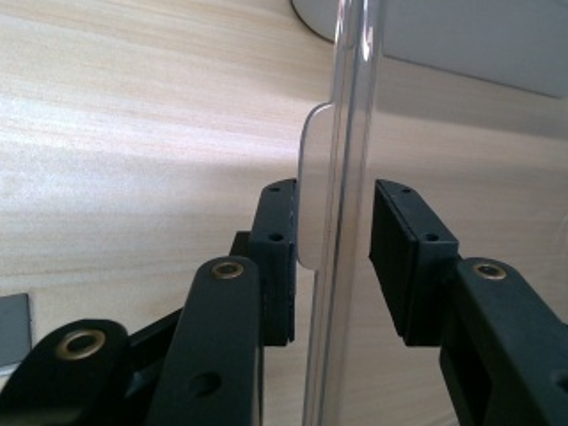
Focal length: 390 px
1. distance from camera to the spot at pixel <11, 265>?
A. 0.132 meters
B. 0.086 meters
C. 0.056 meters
A. 0.132 meters
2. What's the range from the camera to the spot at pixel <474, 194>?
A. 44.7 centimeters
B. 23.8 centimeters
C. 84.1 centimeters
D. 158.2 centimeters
B. 23.8 centimeters
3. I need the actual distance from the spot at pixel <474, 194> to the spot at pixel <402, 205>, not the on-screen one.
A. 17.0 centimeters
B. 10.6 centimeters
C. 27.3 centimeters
A. 17.0 centimeters
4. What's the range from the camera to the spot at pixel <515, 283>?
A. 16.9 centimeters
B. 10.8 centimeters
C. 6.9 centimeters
C. 6.9 centimeters
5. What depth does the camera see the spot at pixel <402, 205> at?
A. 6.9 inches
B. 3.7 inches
B. 3.7 inches
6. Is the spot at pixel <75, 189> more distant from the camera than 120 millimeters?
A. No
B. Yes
B. Yes
